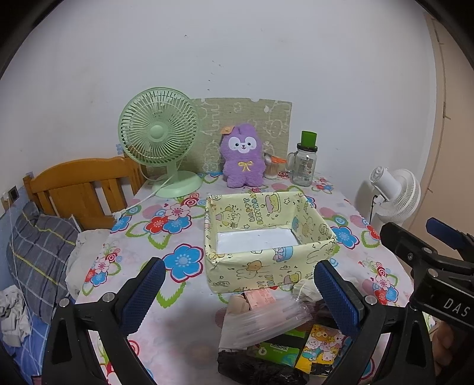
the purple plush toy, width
0.125m.
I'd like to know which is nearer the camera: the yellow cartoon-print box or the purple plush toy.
The yellow cartoon-print box.
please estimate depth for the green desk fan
0.373m.
